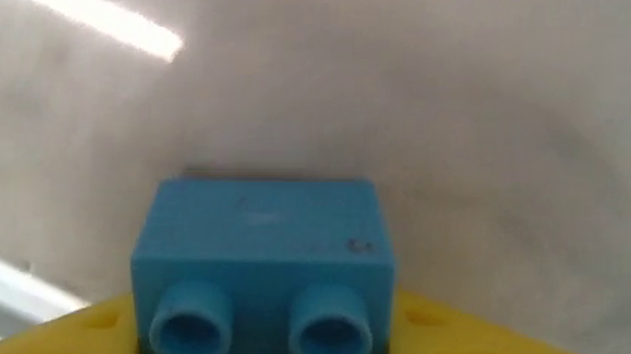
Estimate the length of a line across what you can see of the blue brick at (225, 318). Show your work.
True span ≈ 3.1 cm
Endpoints: (136, 318), (389, 318)
Span in pixels = 389 − 136 = 253 px
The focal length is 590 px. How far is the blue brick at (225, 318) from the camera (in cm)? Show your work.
Depth = focal length × true span ÷ span in pixels = 590 × 3.1 ÷ 253 = 7.2 cm
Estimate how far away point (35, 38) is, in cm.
8.5
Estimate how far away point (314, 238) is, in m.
0.073
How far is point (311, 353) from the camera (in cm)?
6.8
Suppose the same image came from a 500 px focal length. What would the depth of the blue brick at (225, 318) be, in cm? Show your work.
Depth = focal length × true span ÷ span in pixels = 500 × 3.1 ÷ 253 = 6.1 cm
